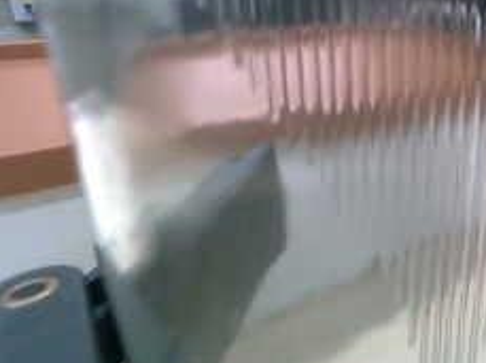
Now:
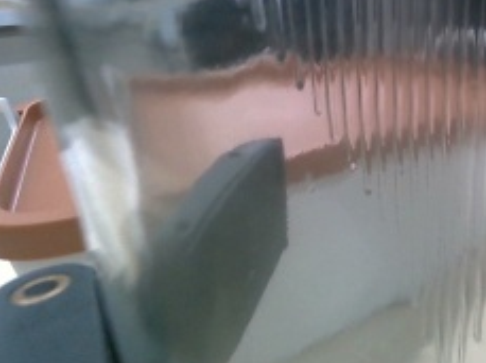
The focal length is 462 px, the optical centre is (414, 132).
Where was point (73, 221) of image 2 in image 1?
out of view
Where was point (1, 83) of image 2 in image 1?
out of view
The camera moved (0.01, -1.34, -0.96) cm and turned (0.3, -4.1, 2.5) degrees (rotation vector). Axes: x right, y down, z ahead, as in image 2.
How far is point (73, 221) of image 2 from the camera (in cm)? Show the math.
In image 1: out of view, so can't triangulate
Depth ≈ 13.8 cm
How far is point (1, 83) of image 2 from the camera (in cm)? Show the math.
In image 1: out of view, so can't triangulate
Depth ≈ 116.7 cm
